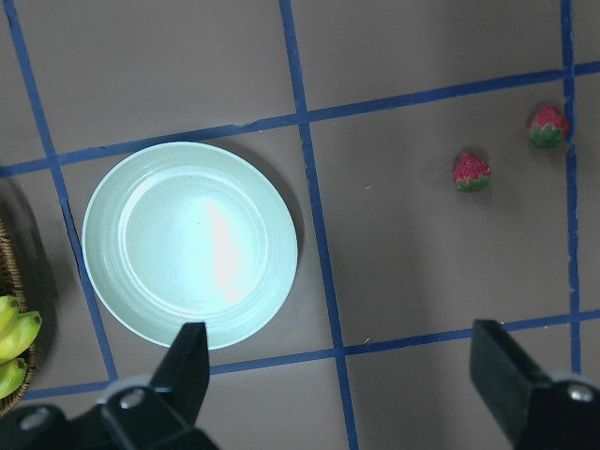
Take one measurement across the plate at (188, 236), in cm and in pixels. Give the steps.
Real size ~ 19.8 cm
Opposite edges: (82, 245), (296, 245)
Size in pixels = 296 - 82 = 214 px
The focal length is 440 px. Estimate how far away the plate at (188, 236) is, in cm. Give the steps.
Depth = focal length * real size / size in pixels = 440 * 19.8 / 214 = 40.7 cm
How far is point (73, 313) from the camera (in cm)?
44.5
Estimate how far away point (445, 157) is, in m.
0.407
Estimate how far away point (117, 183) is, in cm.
39.8
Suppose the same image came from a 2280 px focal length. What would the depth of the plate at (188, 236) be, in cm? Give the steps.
Depth = focal length * real size / size in pixels = 2280 * 19.8 / 214 = 211.0 cm
